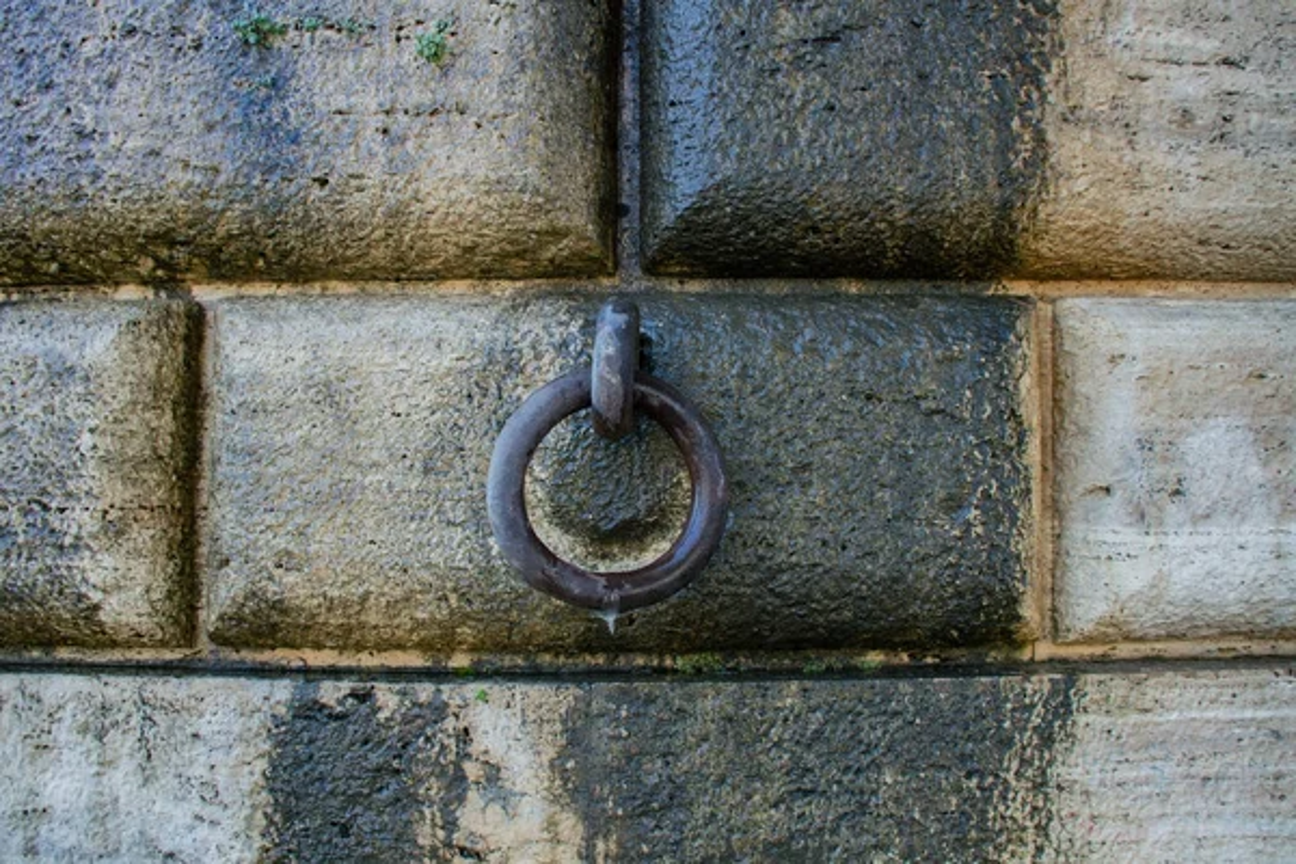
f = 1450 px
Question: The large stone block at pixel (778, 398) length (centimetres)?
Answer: 64.6 cm

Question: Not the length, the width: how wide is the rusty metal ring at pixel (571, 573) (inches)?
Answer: 6.9 in

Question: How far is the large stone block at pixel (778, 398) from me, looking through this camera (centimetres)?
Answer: 114.6 cm

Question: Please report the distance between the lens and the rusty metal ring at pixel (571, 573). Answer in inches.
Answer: 41.1 in

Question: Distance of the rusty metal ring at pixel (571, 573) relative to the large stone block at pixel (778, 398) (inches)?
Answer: 9.0 in

